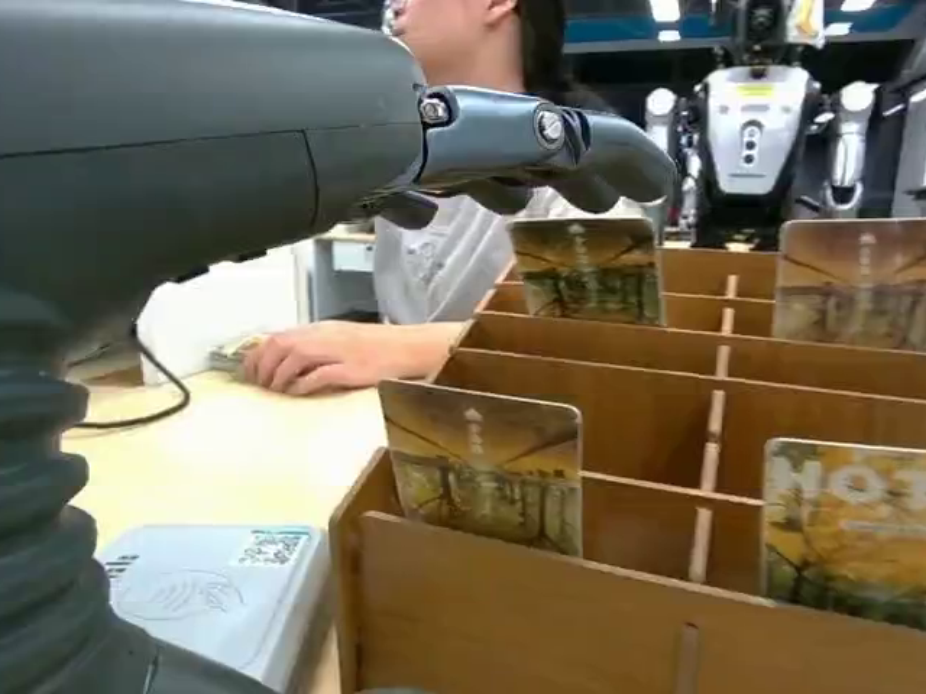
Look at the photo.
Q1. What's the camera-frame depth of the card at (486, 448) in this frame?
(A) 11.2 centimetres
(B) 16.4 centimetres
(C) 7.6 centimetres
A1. (B)

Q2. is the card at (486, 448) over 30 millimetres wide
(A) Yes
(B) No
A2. (A)

